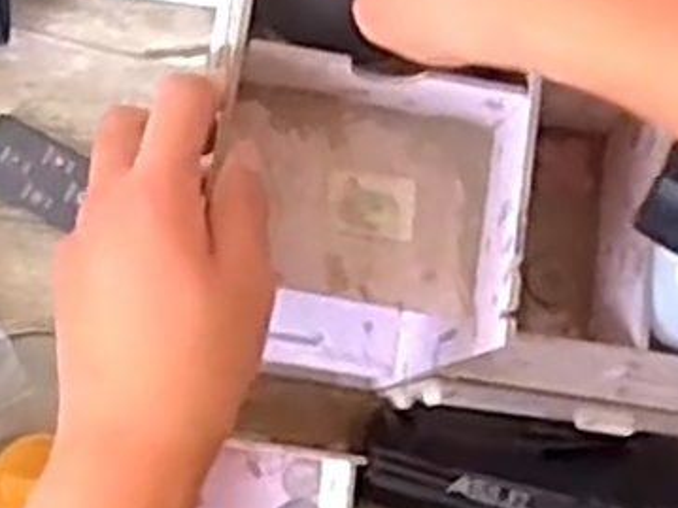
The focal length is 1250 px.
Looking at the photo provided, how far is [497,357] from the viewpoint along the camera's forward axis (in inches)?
21.25

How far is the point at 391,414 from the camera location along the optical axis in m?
0.636

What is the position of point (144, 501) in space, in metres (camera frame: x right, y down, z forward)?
(-0.058, 0.074, 0.373)

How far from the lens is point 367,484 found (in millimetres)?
627

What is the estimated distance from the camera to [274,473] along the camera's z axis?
63.4 centimetres

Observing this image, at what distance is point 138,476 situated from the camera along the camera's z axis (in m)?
0.374

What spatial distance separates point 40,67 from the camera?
657 mm

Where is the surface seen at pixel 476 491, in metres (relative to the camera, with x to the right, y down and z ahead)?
(0.061, 0.110, 0.611)

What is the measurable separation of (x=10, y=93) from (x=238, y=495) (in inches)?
9.55

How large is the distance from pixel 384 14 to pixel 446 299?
11.9 cm

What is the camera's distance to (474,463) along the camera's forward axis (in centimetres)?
63.9

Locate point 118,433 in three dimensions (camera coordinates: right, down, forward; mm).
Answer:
(-66, 54, 374)

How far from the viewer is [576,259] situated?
0.556m

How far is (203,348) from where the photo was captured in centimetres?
39.2
